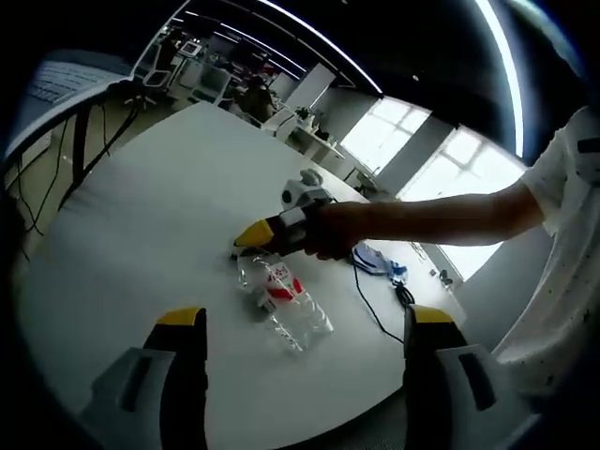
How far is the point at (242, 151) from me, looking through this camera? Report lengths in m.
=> 0.585 meters
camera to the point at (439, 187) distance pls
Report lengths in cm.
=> 244.8 centimeters
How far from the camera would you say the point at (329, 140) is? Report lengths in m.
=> 3.821 meters
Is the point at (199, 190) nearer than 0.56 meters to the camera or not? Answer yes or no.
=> Yes
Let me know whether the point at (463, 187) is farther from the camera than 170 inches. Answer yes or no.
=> No
